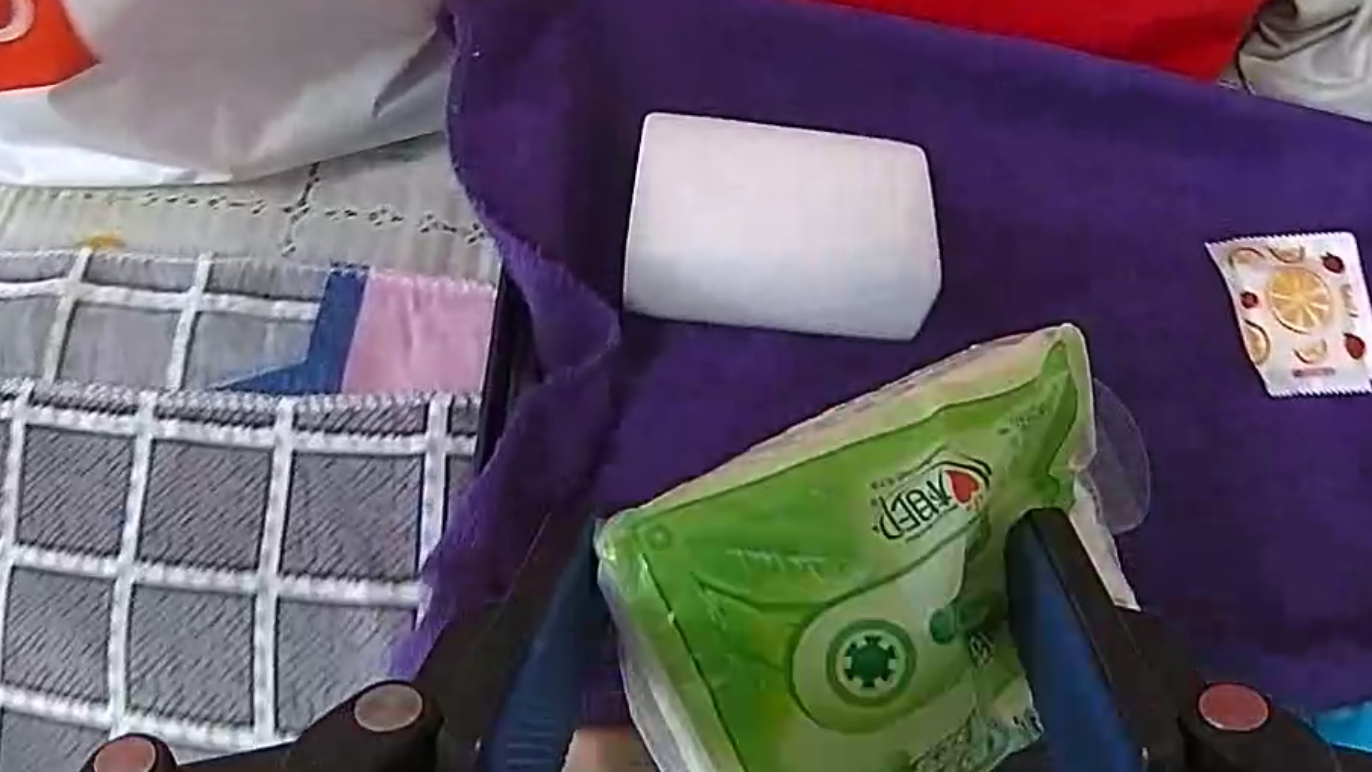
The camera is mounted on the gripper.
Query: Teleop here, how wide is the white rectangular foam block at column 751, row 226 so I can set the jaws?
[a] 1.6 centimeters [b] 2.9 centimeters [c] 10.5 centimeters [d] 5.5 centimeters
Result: d
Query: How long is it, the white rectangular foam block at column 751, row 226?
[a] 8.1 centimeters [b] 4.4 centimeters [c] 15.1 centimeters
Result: a
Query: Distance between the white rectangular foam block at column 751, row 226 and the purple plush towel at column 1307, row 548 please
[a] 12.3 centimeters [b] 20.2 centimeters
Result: b
